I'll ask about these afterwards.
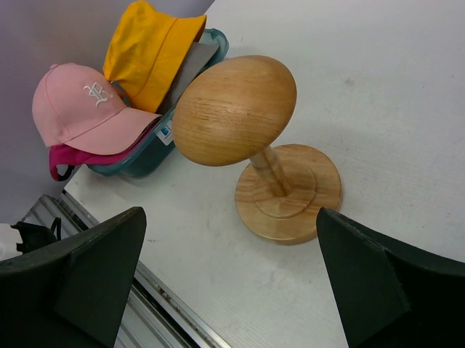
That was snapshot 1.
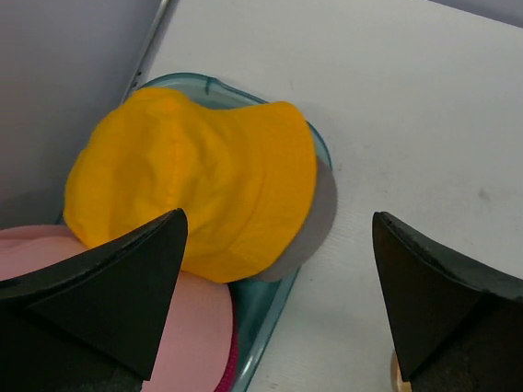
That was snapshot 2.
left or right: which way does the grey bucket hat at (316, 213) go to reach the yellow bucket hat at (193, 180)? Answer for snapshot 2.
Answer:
left
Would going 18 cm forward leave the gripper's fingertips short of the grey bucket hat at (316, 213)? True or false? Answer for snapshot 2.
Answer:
false
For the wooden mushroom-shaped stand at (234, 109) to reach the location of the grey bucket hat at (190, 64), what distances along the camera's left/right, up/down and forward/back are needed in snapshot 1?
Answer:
7.2 cm to the left; 13.8 cm up; 26.7 cm forward
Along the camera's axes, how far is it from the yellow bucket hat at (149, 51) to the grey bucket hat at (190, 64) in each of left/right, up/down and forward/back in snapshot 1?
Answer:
7.3 cm to the right; 2.5 cm down; 0.3 cm back
